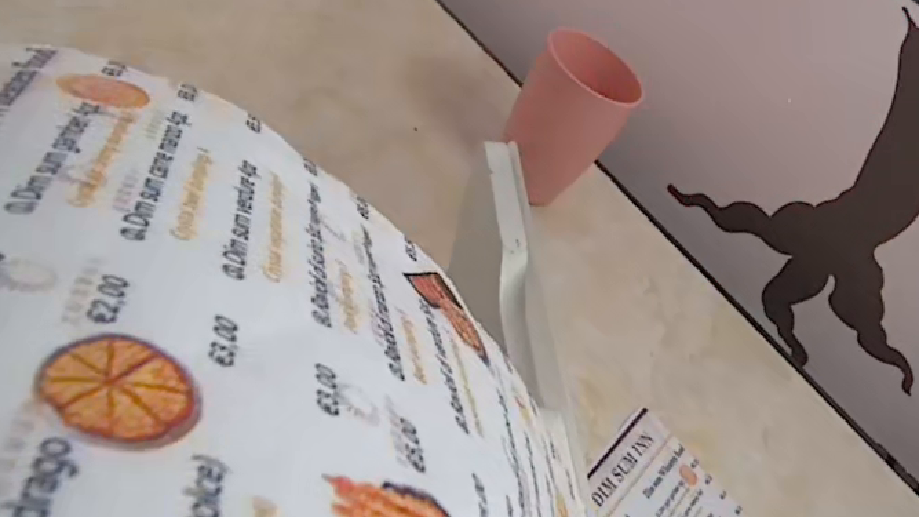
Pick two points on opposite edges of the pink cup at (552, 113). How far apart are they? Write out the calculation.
Physical size ~ 6.9 cm
Endpoints: (519, 92), (605, 147)
Apparent size = sqrt((605 - 519)**2 + (147 - 92)**2) = 102 px
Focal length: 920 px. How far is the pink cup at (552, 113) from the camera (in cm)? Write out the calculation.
Depth = focal length * physical size / apparent size = 920 * 6.9 / 102 = 62.2 cm
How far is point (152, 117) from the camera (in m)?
0.129
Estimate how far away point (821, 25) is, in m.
0.720
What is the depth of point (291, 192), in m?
0.134
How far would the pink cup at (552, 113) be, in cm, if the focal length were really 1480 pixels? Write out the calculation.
Depth = focal length * physical size / apparent size = 1480 * 6.9 / 102 = 100.1 cm
